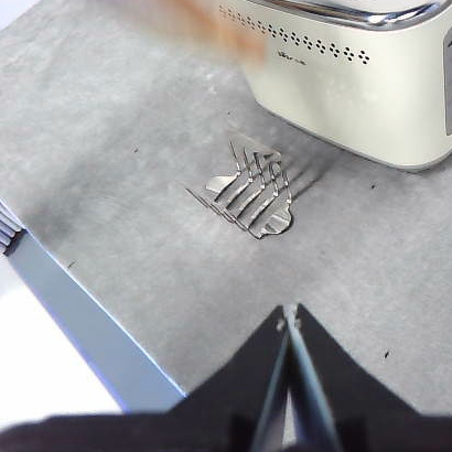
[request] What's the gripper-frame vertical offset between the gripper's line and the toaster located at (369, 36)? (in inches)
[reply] A correction of 2.6 in up.
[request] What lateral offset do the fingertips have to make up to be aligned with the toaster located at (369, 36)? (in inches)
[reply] 2.2 in to the right or so.
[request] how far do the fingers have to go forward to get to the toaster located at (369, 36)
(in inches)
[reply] About 10.4 in.
